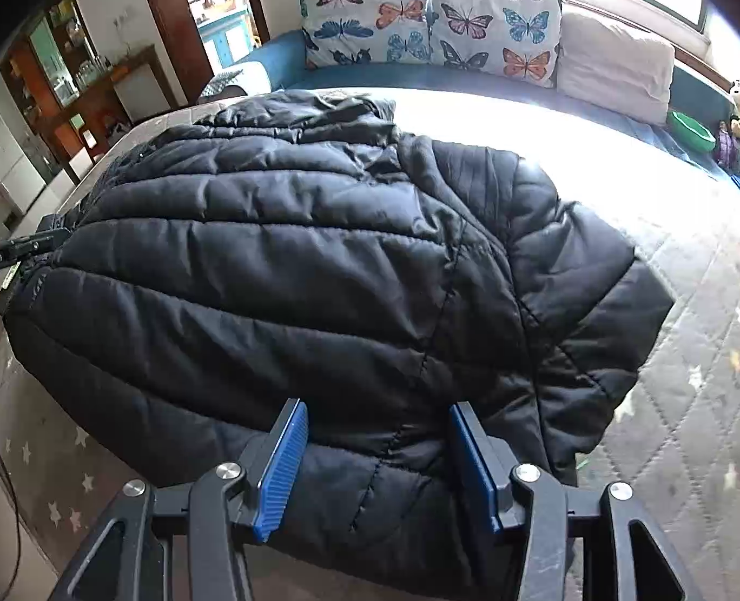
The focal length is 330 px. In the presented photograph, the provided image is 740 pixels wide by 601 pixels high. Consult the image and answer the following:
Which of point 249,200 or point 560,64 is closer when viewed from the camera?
point 249,200

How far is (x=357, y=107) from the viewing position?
20.1 centimetres

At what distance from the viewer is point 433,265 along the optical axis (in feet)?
0.417

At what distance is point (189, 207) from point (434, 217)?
12.7 centimetres

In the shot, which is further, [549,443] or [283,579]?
[283,579]

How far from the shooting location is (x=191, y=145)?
7.94 inches

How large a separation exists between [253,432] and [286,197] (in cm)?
10.7

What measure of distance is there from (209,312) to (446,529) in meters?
0.127

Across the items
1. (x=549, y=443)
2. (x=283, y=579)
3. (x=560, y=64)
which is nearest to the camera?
(x=549, y=443)

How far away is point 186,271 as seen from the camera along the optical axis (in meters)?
0.137

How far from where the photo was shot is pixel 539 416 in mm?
103

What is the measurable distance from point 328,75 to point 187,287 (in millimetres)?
1341

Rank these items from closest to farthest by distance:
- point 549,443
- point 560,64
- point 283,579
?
point 549,443
point 283,579
point 560,64

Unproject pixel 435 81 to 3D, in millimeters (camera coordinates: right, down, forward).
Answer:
(230, -805, 1005)

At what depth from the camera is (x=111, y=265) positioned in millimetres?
144

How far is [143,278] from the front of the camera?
0.139m

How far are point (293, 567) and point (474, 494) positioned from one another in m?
0.133

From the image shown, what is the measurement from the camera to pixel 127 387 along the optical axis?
0.125 m

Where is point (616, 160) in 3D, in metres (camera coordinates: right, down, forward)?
(0.280, -0.166, 0.277)

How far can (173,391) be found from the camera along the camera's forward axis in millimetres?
122

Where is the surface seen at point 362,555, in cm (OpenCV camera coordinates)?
(-0.3, 9.2, 9.4)

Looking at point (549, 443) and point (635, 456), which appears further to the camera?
point (635, 456)

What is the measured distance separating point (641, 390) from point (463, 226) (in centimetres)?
16.2
